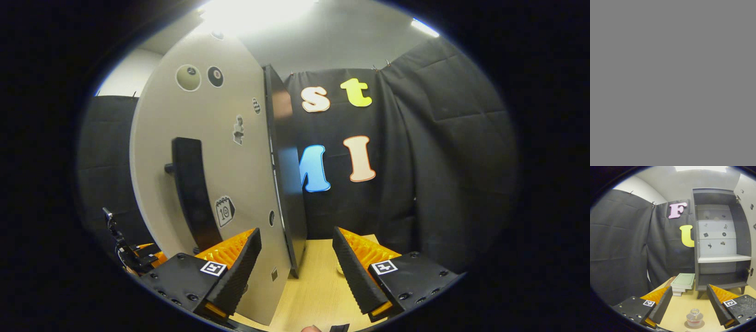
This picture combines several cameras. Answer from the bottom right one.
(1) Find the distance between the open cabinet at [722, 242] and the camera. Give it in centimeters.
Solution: Close to 57.1 centimeters.
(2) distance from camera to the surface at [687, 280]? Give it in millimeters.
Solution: 585 millimeters.
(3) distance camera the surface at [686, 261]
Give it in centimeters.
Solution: I'd estimate 95.1 centimeters.
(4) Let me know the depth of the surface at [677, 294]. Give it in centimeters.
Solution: Looks like 51.3 centimeters.
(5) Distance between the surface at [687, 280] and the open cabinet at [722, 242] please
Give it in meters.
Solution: Straight line: 0.522 meters.
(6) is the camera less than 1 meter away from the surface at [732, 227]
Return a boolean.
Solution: true
